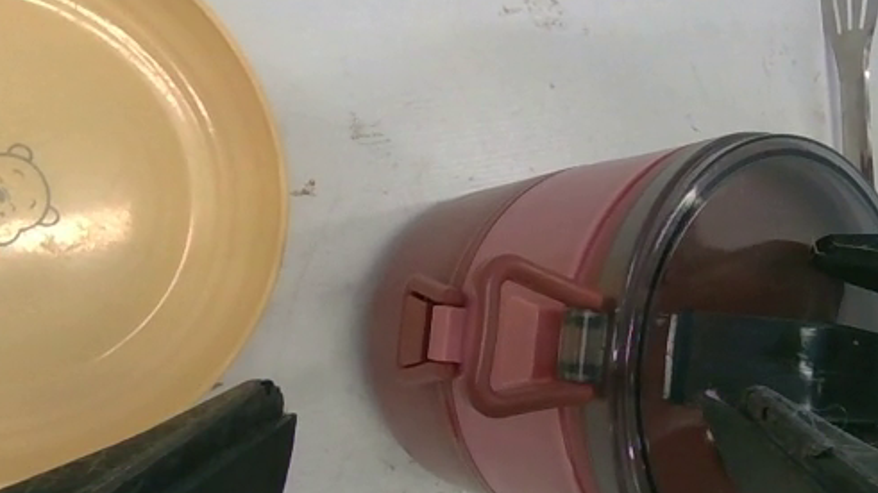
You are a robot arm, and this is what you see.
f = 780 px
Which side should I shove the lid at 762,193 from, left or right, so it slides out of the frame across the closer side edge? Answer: left
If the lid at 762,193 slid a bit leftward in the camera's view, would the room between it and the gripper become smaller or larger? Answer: smaller
